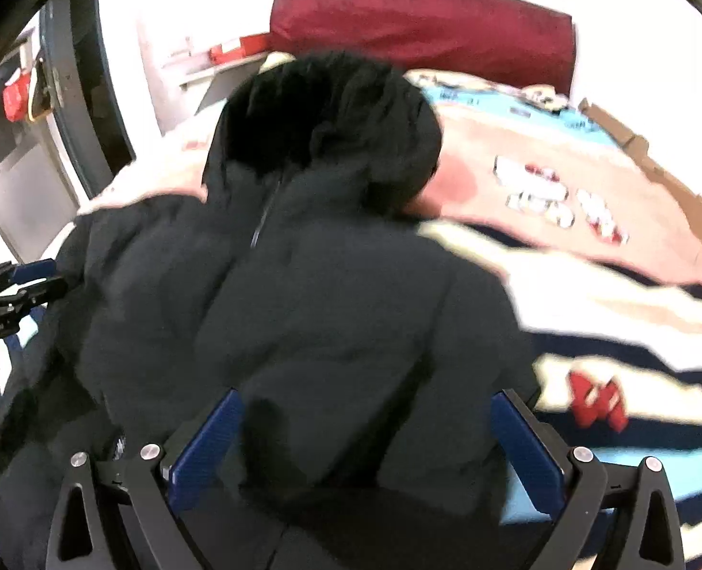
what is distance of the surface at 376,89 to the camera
12.9 in
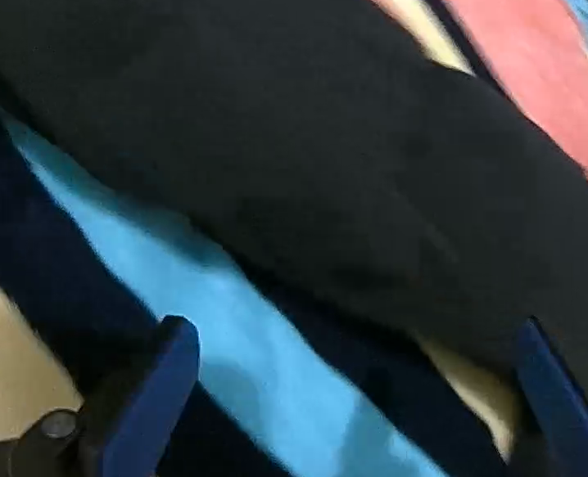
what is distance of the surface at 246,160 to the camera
5.7 in
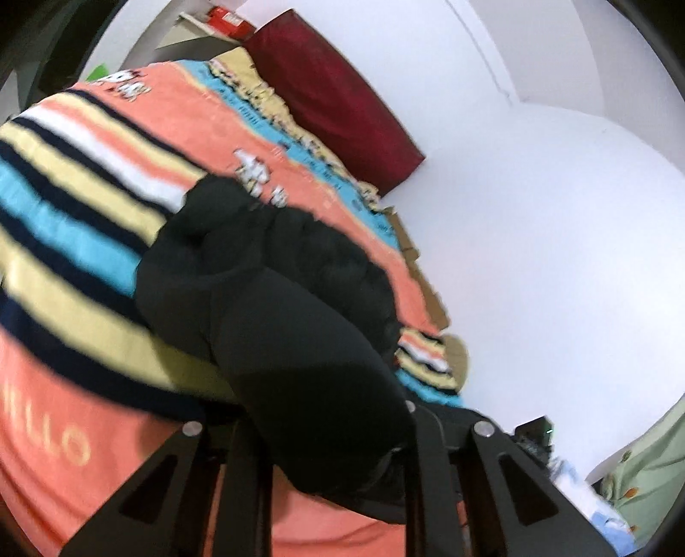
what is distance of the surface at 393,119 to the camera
58.6 in
